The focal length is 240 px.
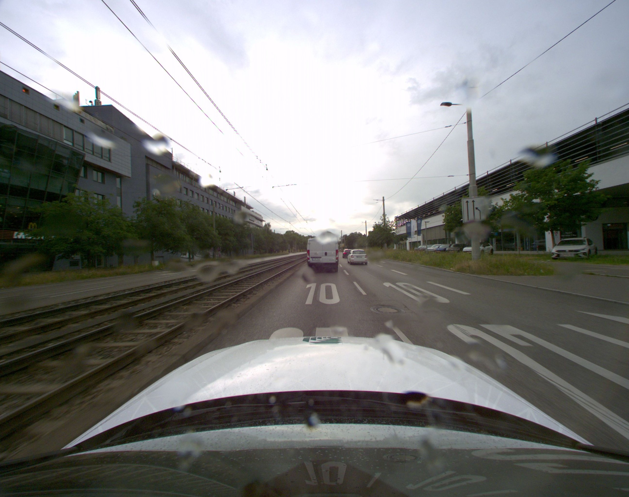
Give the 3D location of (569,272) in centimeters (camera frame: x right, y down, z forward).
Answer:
(1142, 113, 1071)

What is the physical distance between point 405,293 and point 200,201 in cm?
6853

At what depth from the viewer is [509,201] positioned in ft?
72.1

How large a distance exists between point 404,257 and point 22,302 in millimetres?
26375

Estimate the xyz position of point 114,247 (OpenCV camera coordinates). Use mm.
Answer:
(-19890, 23, 22894)

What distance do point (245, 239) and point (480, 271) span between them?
5185 centimetres

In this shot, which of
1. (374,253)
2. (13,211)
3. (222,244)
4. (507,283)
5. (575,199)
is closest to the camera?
(507,283)

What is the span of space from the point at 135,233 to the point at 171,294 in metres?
26.1

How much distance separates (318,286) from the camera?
936 centimetres

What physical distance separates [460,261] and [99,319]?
1783 cm

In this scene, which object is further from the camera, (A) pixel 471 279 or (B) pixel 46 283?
(B) pixel 46 283

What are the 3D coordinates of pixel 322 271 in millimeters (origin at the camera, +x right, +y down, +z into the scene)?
(242, 1594, 15679)

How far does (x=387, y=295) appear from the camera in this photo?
7546 mm

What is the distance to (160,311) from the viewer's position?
6.03 meters

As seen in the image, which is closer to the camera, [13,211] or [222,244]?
[13,211]

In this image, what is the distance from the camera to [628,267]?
10.8 metres

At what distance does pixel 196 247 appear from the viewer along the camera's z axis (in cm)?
3822

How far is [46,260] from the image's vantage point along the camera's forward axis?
29.3 m

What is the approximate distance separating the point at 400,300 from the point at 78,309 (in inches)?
375

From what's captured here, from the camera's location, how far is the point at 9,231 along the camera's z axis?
23.2m

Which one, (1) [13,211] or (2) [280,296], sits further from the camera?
(1) [13,211]

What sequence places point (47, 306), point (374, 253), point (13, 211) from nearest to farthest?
point (47, 306)
point (13, 211)
point (374, 253)

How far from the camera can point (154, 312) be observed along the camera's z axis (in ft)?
19.3
